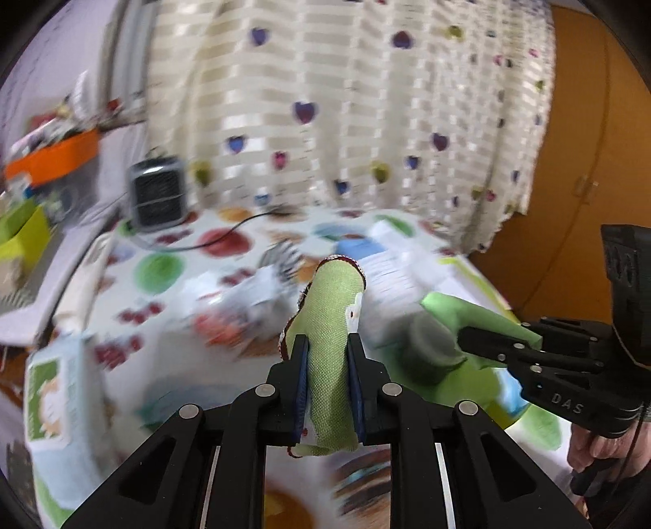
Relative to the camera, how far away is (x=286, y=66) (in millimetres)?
429

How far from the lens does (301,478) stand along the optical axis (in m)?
0.158

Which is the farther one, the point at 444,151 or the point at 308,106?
the point at 444,151

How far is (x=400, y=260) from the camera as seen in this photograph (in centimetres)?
29.5

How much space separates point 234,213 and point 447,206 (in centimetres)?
76.8

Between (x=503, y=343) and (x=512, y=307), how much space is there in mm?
1087

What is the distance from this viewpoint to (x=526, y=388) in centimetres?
9.4

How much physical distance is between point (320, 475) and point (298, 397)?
151 millimetres

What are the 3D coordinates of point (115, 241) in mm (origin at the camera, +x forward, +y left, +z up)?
(345, 392, 67)

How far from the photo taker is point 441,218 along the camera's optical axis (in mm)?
897

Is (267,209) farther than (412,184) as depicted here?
No

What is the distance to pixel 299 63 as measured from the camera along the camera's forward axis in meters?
0.437

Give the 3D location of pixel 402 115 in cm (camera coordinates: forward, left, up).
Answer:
(57.4, -21.6, 45.0)

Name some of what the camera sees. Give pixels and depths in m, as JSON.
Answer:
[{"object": "rabbit towel", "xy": [332, 326], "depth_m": 0.119}]

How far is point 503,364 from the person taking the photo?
0.127 meters

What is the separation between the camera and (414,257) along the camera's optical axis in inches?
11.43

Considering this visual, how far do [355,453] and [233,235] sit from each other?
0.378 m

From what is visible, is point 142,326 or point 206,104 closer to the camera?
point 142,326
